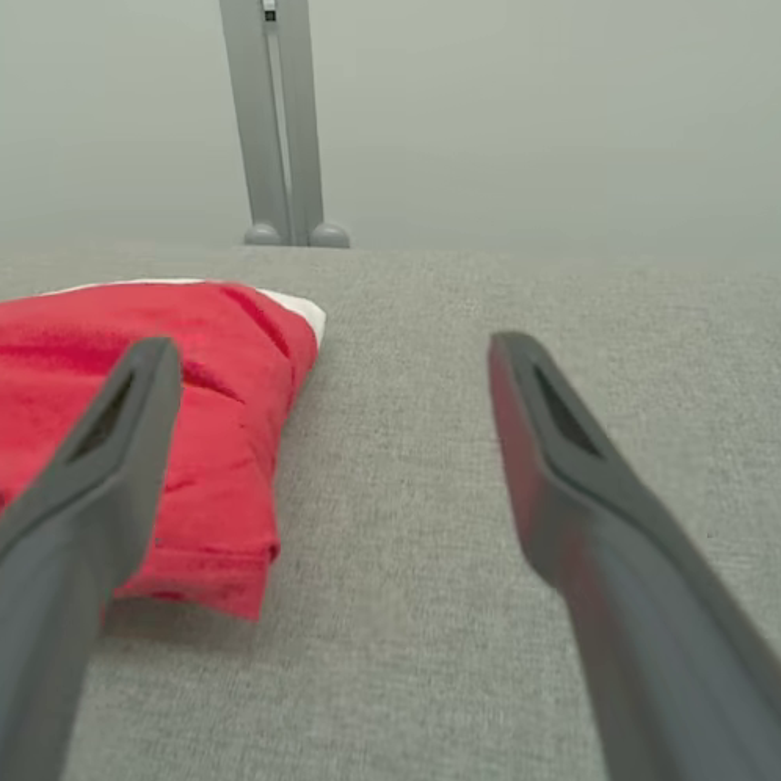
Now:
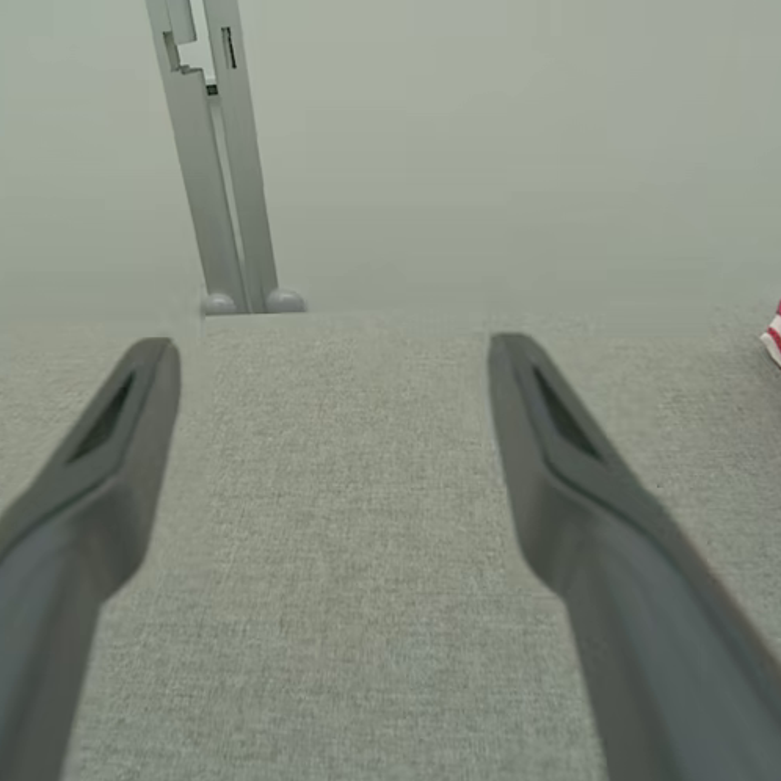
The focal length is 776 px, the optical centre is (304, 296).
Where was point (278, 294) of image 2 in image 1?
[323, 228]
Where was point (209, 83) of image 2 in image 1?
[267, 9]
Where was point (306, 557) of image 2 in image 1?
[328, 500]
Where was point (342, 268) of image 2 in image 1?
[391, 207]
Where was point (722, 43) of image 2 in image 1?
out of view
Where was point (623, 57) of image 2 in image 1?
out of view
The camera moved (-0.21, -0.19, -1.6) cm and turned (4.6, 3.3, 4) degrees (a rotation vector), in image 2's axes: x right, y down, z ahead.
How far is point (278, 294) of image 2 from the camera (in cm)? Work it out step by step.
In image 1: (323, 228)
Lens distortion: small
With the camera's turn undone = (323, 228) rotated by (-4.6, -3.3, -4) degrees = (276, 291)
Parallax in y = 291 - 294 = -3 px, too small to triangulate
Estimated depth ≈ 80.8 cm
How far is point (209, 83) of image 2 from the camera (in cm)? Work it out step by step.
In image 1: (267, 9)
Lens distortion: small
With the camera's turn undone = (267, 9) rotated by (-4.6, -3.3, -4) degrees = (206, 81)
Parallax in x = 206 - 209 = -3 px, too small to triangulate
Estimated depth ≈ 72.4 cm
